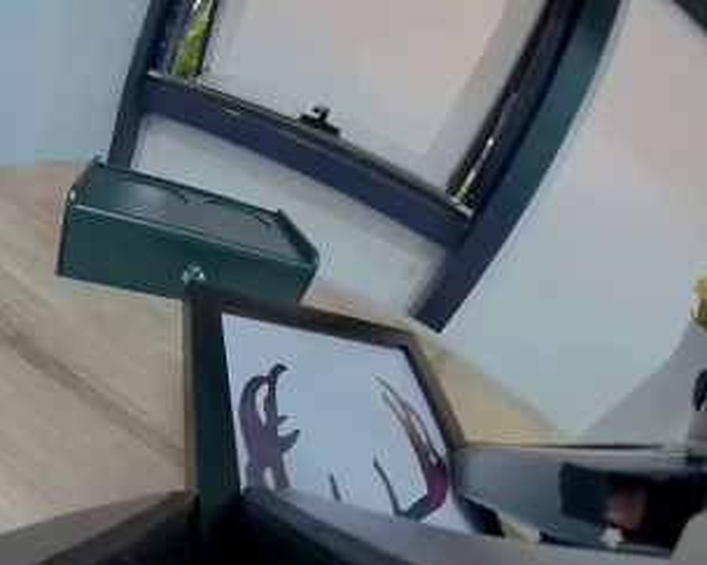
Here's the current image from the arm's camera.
Estimate the camera's range to the surface at (194, 337). (in centimeters) Digits only. Answer: 12.6
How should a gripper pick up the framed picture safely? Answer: Hold it gently by the frame's edge.
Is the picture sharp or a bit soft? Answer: It's a bit soft and blurry, with little fine detail.
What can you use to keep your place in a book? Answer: A bookmark
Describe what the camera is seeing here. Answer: The view is tilted and shows a light wooden surface with a dark green box and a dark-framed picture on it. A dark-framed window is behind them, next to pale walls. Dark parts, probably of the gripper, fill the bottom edge, and there is a bit of something yellow at the right.
